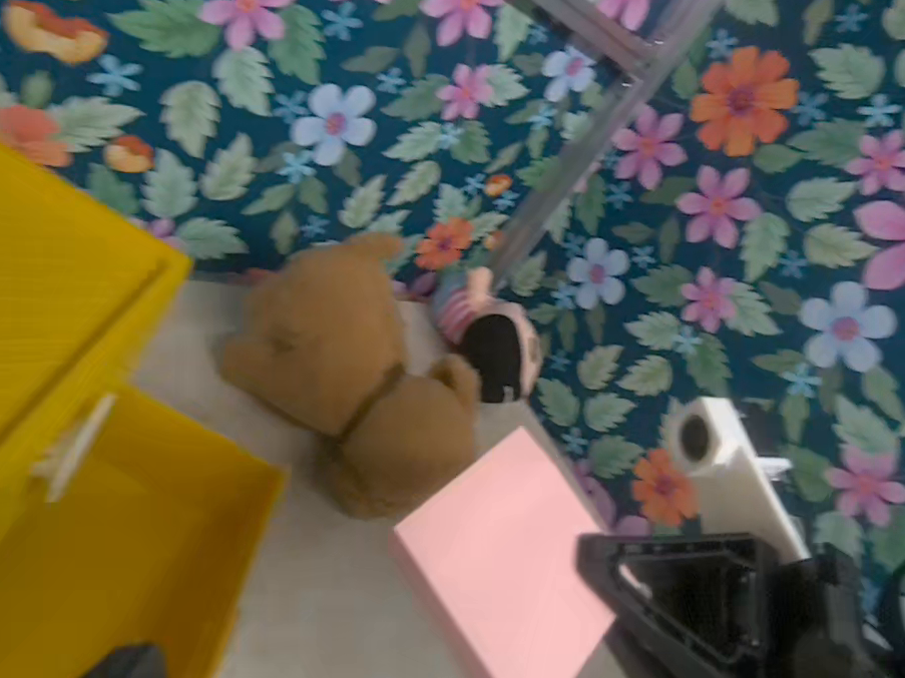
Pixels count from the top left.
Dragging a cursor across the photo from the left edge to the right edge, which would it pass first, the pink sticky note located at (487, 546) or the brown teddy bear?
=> The brown teddy bear.
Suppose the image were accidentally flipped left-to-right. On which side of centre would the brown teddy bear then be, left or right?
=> Right.
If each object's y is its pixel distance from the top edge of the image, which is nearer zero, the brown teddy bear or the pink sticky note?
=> The brown teddy bear.
